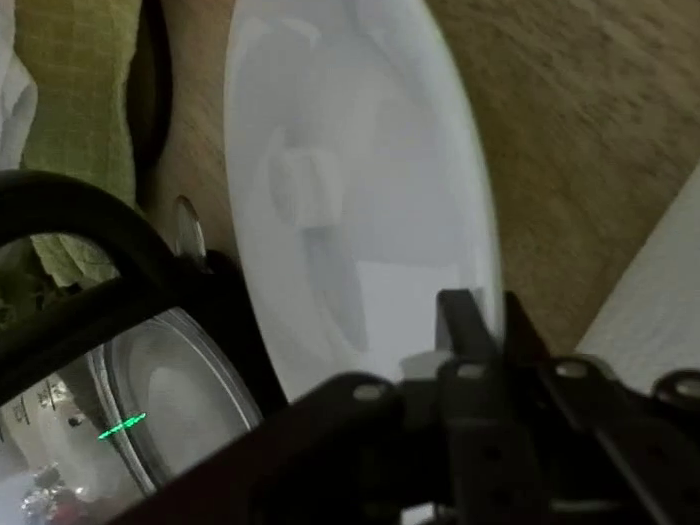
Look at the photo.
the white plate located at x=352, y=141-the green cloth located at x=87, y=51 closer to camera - The white plate.
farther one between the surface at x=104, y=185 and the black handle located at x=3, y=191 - The surface at x=104, y=185.
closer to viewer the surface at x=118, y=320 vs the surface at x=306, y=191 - The surface at x=306, y=191.
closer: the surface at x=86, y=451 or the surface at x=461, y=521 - The surface at x=461, y=521.
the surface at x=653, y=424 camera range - 10 cm.
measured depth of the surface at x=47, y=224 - 25 cm.
